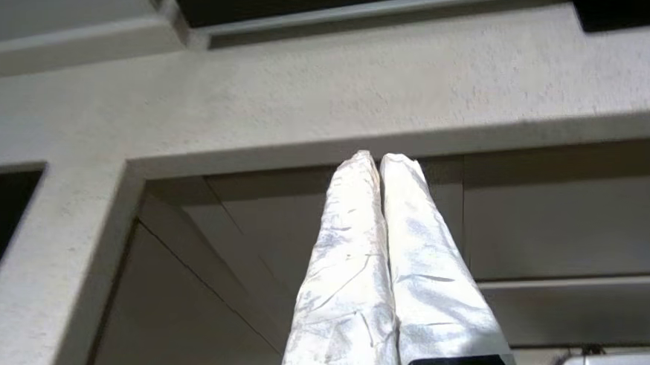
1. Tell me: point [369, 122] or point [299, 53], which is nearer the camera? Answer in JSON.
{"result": "point [369, 122]"}
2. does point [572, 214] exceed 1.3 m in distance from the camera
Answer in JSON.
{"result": false}
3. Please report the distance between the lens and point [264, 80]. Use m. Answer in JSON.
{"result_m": 0.531}
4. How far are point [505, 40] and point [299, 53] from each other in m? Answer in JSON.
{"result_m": 0.214}
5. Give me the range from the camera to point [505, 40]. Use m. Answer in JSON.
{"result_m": 0.484}
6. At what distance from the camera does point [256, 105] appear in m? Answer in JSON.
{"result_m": 0.512}
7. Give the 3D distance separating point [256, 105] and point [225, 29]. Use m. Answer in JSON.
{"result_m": 0.110}
